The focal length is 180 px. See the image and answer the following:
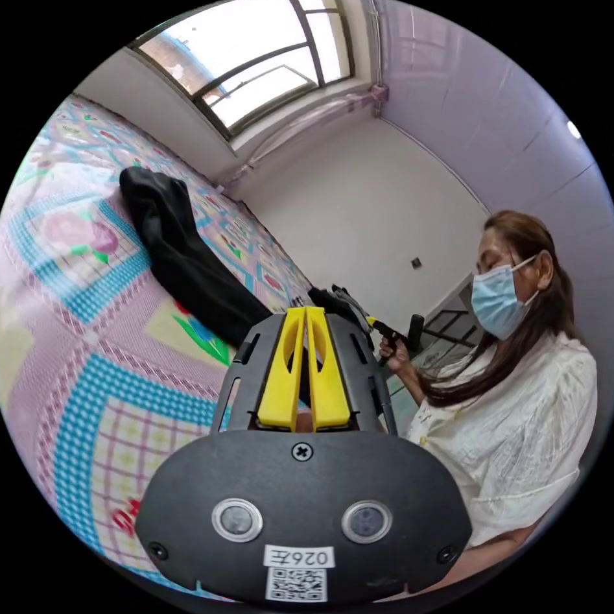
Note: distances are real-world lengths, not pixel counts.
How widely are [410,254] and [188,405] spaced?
173.7cm

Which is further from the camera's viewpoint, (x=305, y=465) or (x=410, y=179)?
(x=410, y=179)

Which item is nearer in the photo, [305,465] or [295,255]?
[305,465]

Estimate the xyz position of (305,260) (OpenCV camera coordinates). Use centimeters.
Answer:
(-1.9, -43.0, 165.0)

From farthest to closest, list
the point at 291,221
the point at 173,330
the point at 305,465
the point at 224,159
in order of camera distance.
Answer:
the point at 291,221
the point at 224,159
the point at 173,330
the point at 305,465

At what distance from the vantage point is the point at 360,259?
1.529m

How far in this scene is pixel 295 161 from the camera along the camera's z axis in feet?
5.172

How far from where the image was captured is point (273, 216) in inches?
66.37

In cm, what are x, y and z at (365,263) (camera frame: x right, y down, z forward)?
(50.7, -38.1, 152.1)

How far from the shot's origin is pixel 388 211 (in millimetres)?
1440

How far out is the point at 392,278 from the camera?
147.2 cm

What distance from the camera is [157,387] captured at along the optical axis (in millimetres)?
135

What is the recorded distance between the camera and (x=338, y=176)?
1.512 m

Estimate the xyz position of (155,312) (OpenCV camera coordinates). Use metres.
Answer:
(-0.195, 0.006, 0.187)

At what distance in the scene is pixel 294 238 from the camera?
1.660 meters

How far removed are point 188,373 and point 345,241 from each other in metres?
1.595

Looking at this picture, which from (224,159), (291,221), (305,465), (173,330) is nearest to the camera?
(305,465)

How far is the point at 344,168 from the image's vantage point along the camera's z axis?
1.492m

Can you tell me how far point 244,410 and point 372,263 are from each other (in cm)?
161.7

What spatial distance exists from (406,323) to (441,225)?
0.995 meters

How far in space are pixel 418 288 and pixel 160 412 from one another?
1736 mm

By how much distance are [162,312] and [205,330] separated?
0.073m
